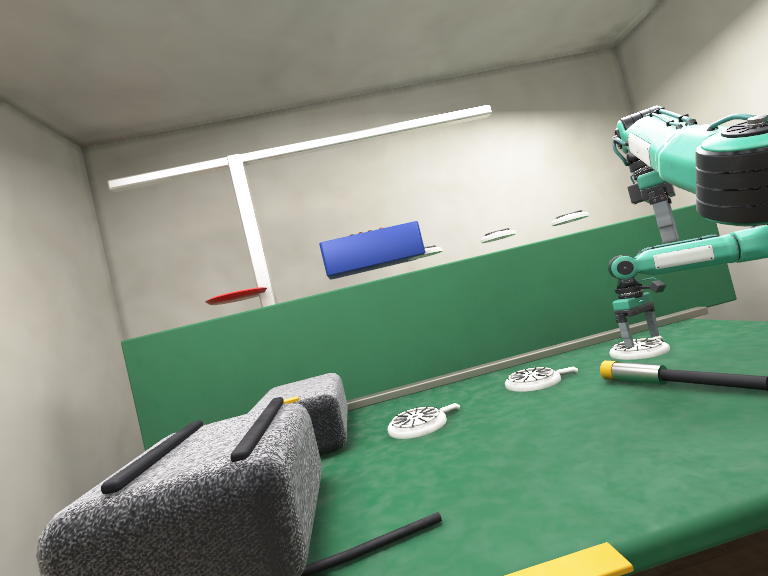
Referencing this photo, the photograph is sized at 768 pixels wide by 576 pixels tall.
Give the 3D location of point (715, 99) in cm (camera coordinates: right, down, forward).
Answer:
(191.3, -108.8, 220.9)

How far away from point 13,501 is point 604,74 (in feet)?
13.327

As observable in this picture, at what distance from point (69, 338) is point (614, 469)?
7.813 feet

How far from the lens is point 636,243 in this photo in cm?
189.3

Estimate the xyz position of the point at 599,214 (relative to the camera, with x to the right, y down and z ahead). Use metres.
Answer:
(1.535, -0.524, 2.728)

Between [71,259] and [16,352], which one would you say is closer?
[16,352]

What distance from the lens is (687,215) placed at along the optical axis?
192.5 centimetres

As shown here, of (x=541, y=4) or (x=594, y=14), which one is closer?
(x=541, y=4)

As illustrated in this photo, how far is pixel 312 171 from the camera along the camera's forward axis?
2.562 meters

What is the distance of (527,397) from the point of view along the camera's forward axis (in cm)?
123.0

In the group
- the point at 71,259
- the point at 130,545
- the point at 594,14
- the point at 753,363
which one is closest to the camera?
the point at 130,545

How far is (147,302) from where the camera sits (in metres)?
2.428

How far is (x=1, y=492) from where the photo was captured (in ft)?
4.691

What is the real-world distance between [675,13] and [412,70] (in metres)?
1.607

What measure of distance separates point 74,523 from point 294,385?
0.886 m

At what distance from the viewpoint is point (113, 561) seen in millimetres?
551

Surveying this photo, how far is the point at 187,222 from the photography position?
2.474 meters

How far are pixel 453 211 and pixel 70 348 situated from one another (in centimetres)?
233.5

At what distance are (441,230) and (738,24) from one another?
187.3 centimetres

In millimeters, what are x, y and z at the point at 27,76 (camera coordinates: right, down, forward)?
(-1654, -981, 1776)

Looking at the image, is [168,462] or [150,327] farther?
[150,327]

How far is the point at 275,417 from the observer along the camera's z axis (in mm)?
842

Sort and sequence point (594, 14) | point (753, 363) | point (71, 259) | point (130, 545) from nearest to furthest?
point (130, 545), point (753, 363), point (71, 259), point (594, 14)
